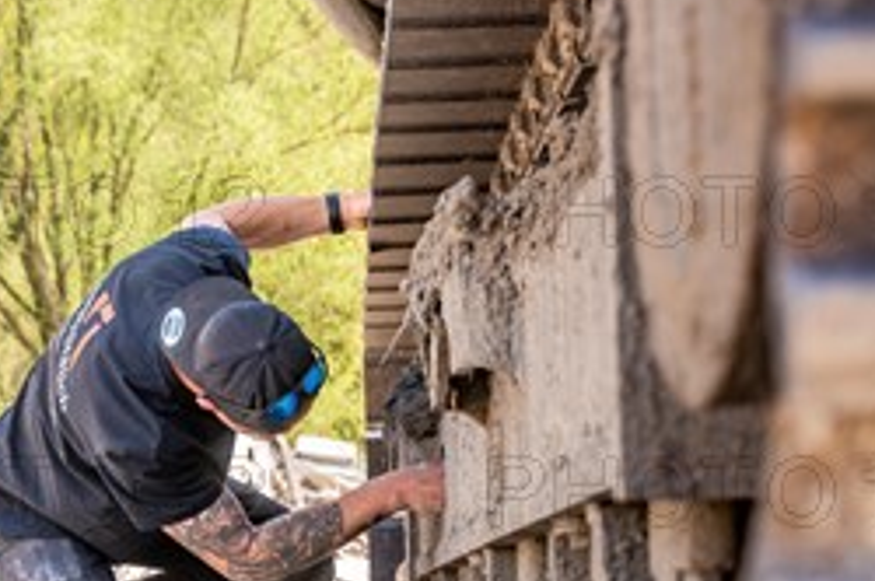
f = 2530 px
Width across the man's black cap at [236, 348], please. Reply in plain English. Answer: Something like 0.6 feet.
distance from the man's black cap at [236, 348] to the black t-shirt at [120, 407]? Reply in plain English. Answer: About 1.1 feet.
